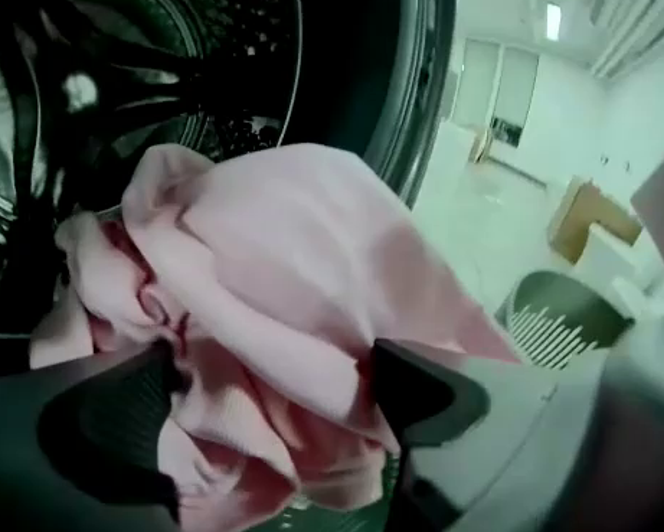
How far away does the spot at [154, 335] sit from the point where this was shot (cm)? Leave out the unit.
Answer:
8
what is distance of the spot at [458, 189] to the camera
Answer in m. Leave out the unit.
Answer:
2.17
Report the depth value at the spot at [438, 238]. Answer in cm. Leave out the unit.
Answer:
141
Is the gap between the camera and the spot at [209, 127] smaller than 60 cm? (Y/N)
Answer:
Y
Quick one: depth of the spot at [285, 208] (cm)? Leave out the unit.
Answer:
9
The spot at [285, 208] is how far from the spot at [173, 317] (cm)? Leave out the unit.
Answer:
7
